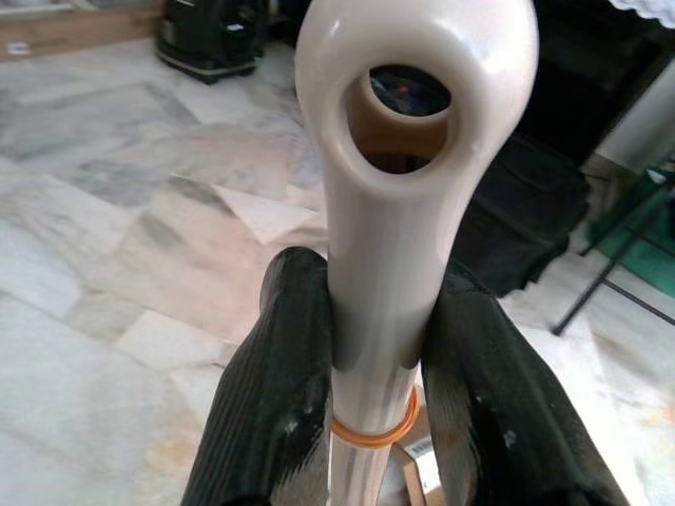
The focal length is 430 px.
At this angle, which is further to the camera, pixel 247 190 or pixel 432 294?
pixel 247 190

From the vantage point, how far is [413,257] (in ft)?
0.219

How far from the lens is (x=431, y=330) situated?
0.283 ft

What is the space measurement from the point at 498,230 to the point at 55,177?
1.065 m

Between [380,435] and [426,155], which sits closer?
[426,155]

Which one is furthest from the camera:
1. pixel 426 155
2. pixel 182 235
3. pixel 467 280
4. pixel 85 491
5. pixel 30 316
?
pixel 182 235

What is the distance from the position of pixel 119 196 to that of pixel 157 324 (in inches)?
14.64

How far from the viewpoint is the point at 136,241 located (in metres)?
0.960

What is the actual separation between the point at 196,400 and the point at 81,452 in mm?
189

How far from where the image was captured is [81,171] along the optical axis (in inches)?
41.48

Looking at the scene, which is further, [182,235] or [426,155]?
[182,235]

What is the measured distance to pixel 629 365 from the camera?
1.122m

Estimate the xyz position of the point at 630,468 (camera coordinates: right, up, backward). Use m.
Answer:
(0.611, -0.453, -0.906)

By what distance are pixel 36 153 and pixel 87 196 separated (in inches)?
7.79

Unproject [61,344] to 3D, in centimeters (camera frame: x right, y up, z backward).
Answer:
(-52.1, -16.7, -79.6)

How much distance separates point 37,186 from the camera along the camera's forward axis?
3.245 feet

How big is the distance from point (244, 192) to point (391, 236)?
113.8cm

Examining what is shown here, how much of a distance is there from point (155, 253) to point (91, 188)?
25.6 cm

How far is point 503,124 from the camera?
0.065 meters

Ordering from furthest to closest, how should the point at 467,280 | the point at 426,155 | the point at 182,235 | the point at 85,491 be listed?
the point at 182,235 > the point at 85,491 > the point at 467,280 > the point at 426,155

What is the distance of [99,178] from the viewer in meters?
1.054

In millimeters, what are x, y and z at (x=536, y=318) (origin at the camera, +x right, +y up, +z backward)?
(518, -171, -1137)

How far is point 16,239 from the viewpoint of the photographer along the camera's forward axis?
0.891m
